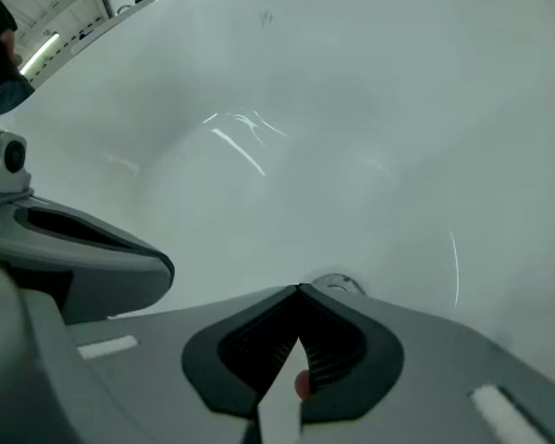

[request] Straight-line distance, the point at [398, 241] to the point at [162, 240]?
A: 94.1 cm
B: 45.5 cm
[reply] B
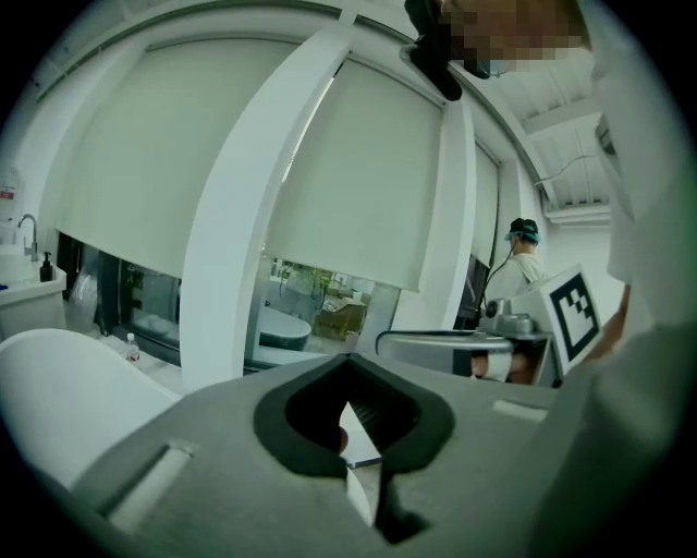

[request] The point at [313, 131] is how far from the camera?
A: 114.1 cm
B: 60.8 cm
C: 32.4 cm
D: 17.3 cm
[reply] B
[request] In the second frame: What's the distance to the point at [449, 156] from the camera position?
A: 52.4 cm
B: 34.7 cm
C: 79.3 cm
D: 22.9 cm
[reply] C
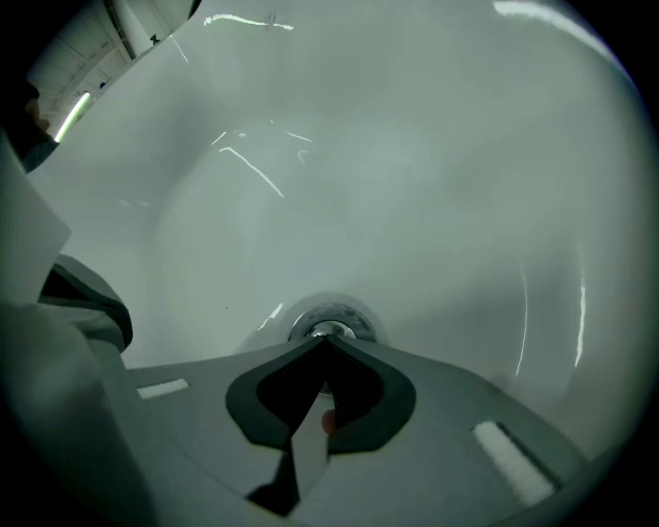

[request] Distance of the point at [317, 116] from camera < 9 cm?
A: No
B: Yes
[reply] A
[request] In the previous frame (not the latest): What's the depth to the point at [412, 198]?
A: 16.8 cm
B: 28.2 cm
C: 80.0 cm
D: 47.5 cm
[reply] C
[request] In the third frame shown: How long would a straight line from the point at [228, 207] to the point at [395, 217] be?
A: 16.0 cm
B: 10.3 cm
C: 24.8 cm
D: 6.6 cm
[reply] C
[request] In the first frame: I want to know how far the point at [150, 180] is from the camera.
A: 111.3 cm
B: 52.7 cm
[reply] B
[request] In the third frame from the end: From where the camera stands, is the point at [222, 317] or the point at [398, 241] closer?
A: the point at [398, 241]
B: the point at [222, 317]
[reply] B
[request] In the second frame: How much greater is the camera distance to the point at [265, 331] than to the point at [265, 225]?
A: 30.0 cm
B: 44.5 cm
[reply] B
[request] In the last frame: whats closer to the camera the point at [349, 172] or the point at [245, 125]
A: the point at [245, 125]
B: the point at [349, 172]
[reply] B
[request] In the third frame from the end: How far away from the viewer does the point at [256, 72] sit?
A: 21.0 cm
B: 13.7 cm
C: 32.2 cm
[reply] C
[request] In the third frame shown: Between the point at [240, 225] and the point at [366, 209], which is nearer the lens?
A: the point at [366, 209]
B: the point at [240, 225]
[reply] A
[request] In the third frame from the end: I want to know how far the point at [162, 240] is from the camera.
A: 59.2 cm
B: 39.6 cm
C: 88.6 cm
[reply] B
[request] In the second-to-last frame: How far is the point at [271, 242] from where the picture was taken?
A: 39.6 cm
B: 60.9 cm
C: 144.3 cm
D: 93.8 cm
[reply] B
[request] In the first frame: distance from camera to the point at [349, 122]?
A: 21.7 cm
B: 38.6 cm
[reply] A
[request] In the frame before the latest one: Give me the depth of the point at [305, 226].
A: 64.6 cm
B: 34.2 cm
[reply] A
